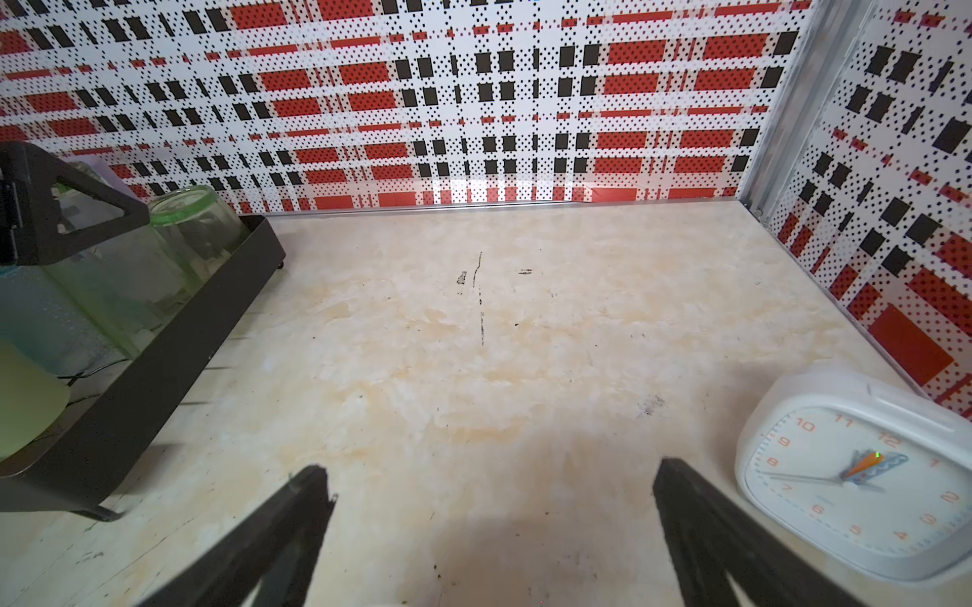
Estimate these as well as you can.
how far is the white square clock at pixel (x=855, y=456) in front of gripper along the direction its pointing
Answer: Roughly 6.6 cm.
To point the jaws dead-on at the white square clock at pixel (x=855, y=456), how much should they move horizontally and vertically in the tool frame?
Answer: Right: 19.4 cm; down: 6.3 cm.
